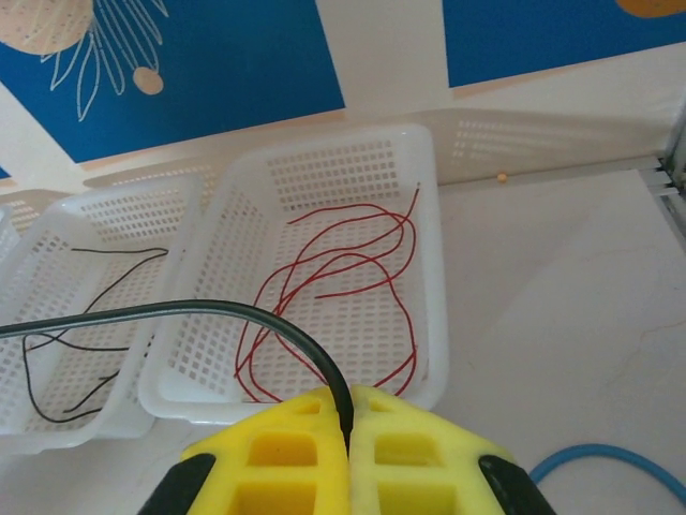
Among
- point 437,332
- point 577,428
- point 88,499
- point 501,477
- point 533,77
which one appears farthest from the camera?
point 533,77

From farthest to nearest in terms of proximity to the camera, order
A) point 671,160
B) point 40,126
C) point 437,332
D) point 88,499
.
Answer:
point 40,126
point 671,160
point 88,499
point 437,332

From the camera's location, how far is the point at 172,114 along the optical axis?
543 mm

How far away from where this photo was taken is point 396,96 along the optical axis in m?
0.499

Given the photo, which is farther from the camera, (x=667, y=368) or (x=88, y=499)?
(x=88, y=499)

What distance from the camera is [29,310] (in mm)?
543

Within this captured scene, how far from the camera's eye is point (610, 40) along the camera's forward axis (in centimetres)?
43.2

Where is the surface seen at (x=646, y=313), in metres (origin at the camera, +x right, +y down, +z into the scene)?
(0.287, 0.053, 0.391)

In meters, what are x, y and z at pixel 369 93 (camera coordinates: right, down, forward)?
(0.034, -0.195, 0.501)

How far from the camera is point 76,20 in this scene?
459 mm

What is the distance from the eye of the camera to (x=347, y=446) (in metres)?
0.068

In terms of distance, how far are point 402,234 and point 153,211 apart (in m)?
0.352

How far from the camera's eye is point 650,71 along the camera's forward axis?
1.485 feet

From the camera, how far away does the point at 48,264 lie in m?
0.579

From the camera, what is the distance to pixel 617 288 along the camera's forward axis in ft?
1.358

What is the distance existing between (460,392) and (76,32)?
1.844 ft

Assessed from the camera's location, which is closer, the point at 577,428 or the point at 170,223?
the point at 577,428

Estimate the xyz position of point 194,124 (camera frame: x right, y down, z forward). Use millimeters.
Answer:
(-193, -175, 554)

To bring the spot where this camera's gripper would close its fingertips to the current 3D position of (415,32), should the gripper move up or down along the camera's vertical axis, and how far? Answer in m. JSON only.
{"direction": "up", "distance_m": 0.271}

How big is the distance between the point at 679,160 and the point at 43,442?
72.5 centimetres

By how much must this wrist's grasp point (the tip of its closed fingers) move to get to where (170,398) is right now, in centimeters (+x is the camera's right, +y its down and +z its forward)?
(-14.8, 8.8, 26.9)

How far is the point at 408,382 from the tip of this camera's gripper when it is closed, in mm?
318

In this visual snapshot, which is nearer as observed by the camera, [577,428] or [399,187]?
[577,428]

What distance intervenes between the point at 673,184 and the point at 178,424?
2.044 feet

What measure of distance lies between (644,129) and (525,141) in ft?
0.449

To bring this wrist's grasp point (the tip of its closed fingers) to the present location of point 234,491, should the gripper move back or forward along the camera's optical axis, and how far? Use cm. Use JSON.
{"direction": "back", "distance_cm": 3.6}

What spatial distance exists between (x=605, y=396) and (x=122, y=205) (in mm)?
615
